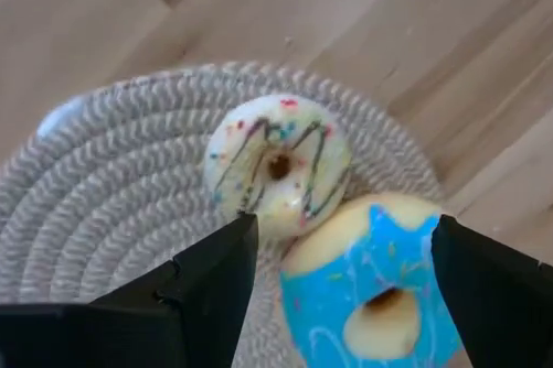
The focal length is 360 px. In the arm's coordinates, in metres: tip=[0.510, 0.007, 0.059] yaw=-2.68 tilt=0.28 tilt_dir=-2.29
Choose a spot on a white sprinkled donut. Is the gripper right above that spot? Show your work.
White sprinkled donut: at (277, 152)
Spot straight below the gripper: (343, 226)
Offset right in the image ≈ -0.020 m
Offset up in the image ≈ 0.025 m
Image right, in the arm's axes = (cos(yaw), sin(yaw)) = (cos(-2.68), sin(-2.68)) = (-0.895, -0.445)
Image up, in the arm's axes = (-sin(yaw), cos(yaw)) = (0.445, -0.895)
Move = offset right × image right + offset up × image up = -0.020 × (-0.895, -0.445) + 0.025 × (0.445, -0.895) = (0.029, -0.013) m
Target = tip + move = (0.510, 0.007) + (0.029, -0.013) = (0.539, -0.006) m
Distance to move = √(0.029² + (-0.013)²) = 0.032 m
Lined up (within 0.02 m)? 0.032 ≥ 0.02, so no
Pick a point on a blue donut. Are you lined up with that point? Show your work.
Blue donut: at (385, 263)
Spot straight below the gripper: (343, 226)
Offset right in the image ≈ 0.013 m
Offset up in the image ≈ -0.012 m
Image right, in the arm's axes = (cos(yaw), sin(yaw)) = (cos(-2.68), sin(-2.68)) = (-0.895, -0.445)
Image up, in the arm's axes = (-sin(yaw), cos(yaw)) = (0.445, -0.895)
Move = offset right × image right + offset up × image up = 0.013 × (-0.895, -0.445) + (-0.012) × (0.445, -0.895) = (-0.017, 0.005) m
Target = tip + move = (0.510, 0.007) + (-0.017, 0.005) = (0.493, 0.012) m
Distance to move = √((-0.017)² + 0.005²) = 0.018 m
Lined up (within 0.02 m)? 0.018 < 0.02, so yes
